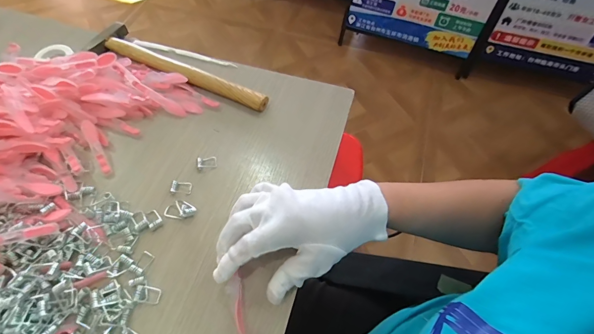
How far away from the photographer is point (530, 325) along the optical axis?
20.2 cm

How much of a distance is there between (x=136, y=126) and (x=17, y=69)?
0.187 metres

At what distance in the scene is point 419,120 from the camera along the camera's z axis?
1.392 m

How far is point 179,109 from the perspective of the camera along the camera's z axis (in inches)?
15.79

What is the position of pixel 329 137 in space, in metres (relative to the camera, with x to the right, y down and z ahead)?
(0.039, -0.036, 0.395)

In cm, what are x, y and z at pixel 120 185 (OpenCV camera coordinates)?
(-19.4, 2.0, 35.0)

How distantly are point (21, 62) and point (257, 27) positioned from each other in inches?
51.23

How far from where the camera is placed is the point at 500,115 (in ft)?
4.761

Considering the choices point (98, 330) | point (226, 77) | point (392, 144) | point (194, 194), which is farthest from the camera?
point (392, 144)

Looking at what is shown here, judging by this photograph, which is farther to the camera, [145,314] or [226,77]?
[226,77]

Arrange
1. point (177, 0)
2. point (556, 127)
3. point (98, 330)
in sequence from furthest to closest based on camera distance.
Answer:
1. point (177, 0)
2. point (556, 127)
3. point (98, 330)

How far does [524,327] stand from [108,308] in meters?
0.316

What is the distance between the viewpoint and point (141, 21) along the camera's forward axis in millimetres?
1581

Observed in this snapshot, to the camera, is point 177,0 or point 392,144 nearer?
point 392,144

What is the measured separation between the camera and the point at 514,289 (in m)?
0.232

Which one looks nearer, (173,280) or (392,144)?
(173,280)

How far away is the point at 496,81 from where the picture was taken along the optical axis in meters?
1.567

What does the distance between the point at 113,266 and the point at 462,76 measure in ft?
5.350

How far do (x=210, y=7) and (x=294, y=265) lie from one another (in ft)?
5.615

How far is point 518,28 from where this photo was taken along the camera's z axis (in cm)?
140.7

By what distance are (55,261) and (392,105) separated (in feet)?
4.374

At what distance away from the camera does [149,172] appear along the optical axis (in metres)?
0.363

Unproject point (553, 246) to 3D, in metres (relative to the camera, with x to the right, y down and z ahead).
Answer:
(0.188, 0.058, 0.244)
